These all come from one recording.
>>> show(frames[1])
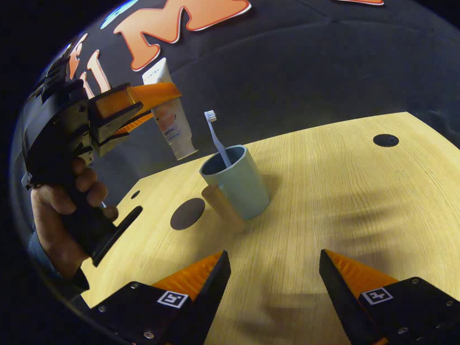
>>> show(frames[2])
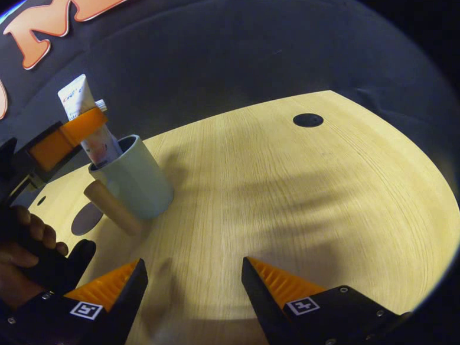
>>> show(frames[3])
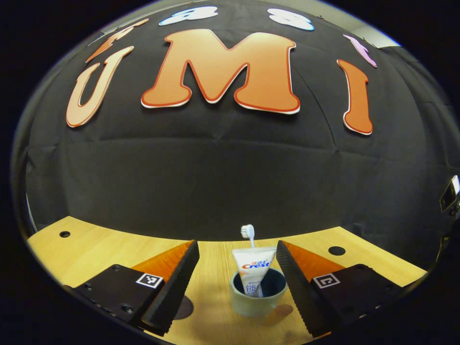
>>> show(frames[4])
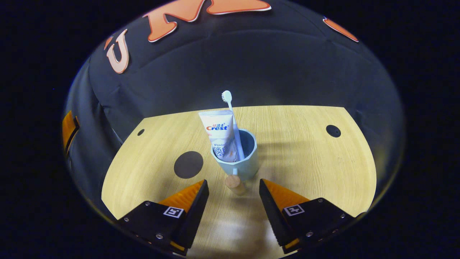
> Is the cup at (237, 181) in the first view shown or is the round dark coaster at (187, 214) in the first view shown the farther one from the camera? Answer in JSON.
{"result": "round dark coaster"}
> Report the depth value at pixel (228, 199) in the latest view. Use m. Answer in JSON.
{"result_m": 0.20}
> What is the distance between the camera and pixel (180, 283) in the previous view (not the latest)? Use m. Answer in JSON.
{"result_m": 0.08}
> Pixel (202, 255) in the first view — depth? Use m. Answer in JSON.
{"result_m": 0.24}
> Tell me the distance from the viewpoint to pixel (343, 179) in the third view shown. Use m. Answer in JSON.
{"result_m": 0.36}
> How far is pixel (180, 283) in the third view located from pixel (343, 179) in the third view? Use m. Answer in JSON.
{"result_m": 0.47}
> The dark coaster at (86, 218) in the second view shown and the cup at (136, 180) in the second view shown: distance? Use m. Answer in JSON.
{"result_m": 0.19}
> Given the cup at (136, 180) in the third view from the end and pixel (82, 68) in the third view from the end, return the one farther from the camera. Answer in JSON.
{"result": "pixel (82, 68) in the third view from the end"}
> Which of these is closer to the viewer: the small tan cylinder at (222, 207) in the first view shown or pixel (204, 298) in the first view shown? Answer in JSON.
{"result": "pixel (204, 298) in the first view shown"}
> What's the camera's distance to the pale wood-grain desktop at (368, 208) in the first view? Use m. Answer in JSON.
{"result_m": 0.16}
